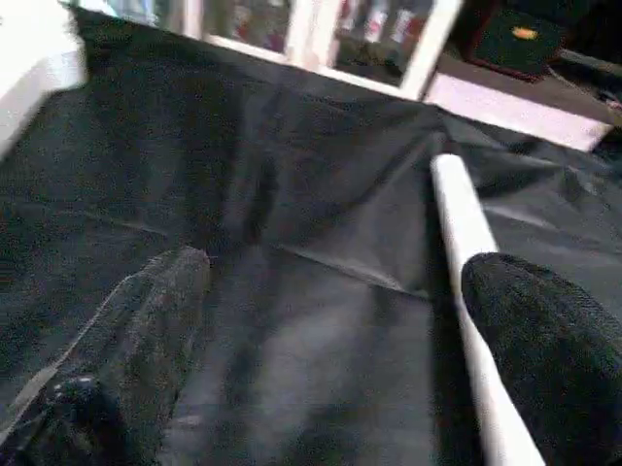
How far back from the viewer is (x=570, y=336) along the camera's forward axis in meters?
0.06

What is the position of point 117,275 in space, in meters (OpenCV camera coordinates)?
(-0.107, 0.022, 0.212)

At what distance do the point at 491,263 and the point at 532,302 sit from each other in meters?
0.02

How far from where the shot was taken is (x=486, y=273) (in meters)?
0.09

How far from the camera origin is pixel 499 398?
0.19 meters

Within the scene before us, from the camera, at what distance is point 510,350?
7.7cm

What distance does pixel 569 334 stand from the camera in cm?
6.4

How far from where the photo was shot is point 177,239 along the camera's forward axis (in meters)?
0.24

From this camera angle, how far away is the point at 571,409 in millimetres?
62

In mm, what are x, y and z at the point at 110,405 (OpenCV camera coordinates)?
(-29, 25, 55)

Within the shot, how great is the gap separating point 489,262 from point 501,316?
0.01 meters

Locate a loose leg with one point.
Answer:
(465,233)

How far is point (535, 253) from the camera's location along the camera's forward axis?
1.023 feet
